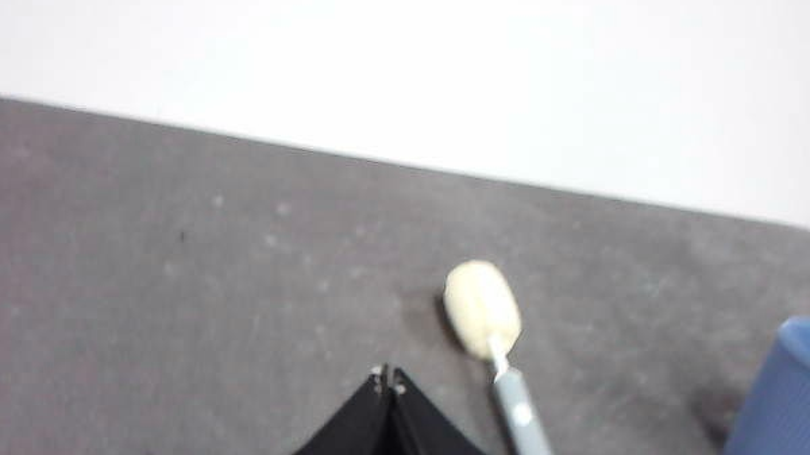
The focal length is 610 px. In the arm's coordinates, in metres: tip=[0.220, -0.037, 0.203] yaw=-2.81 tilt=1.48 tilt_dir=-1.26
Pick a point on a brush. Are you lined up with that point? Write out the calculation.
Brush: at (492, 347)
Spot straight below the gripper: below the picture
Offset right in the picture ≈ 0.120 m
Offset up in the picture ≈ 0.295 m
Picture right, in the arm's axes = (cos(yaw), sin(yaw)) = (cos(-2.81), sin(-2.81)) = (-0.946, -0.326)
Picture up, in the arm's axes = (-sin(yaw), cos(yaw)) = (0.326, -0.946)
Move = offset right × picture right + offset up × picture up = 0.120 × (-0.946, -0.326) + 0.295 × (0.326, -0.946) = (-0.017, -0.318) m
Goal = tip + move = (0.220, -0.037) + (-0.017, -0.318) = (0.203, -0.355) m
Distance to move = √((-0.017)² + (-0.318)²) = 0.318 m
Lined up (within 0.02 m)? 0.318 ≥ 0.02, so no
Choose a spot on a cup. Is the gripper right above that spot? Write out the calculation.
Cup: at (778, 413)
Spot straight below the gripper: below the picture
Offset right in the picture ≈ 0.298 m
Offset up in the picture ≈ 0.230 m
Picture right, in the arm's axes = (cos(yaw), sin(yaw)) = (cos(-2.81), sin(-2.81)) = (-0.946, -0.326)
Picture up, in the arm's axes = (-sin(yaw), cos(yaw)) = (0.326, -0.946)
Move = offset right × picture right + offset up × picture up = 0.298 × (-0.946, -0.326) + 0.230 × (0.326, -0.946) = (-0.207, -0.315) m
Goal = tip + move = (0.220, -0.037) + (-0.207, -0.315) = (0.013, -0.352) m
Distance to move = √((-0.207)² + (-0.315)²) = 0.377 m
Lined up (within 0.02 m)? 0.377 ≥ 0.02, so no
